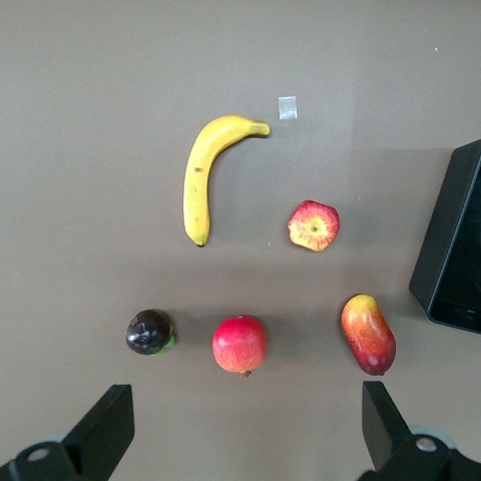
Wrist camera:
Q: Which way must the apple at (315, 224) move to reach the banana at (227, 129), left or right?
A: left
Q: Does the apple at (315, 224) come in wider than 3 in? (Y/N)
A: N
